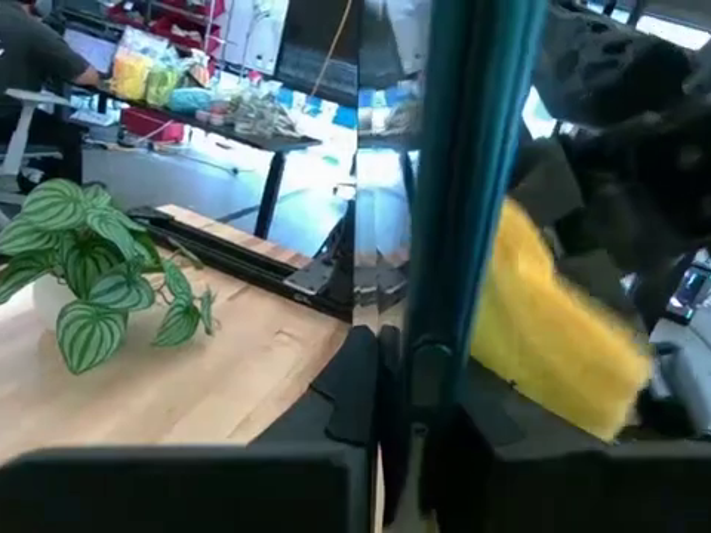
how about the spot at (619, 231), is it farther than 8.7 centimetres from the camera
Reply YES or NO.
YES
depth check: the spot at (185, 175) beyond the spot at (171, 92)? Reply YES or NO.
YES
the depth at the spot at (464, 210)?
6.1 centimetres
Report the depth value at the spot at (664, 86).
22.2 centimetres
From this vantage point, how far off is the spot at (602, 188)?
19.4 centimetres
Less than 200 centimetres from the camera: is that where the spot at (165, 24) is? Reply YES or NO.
NO
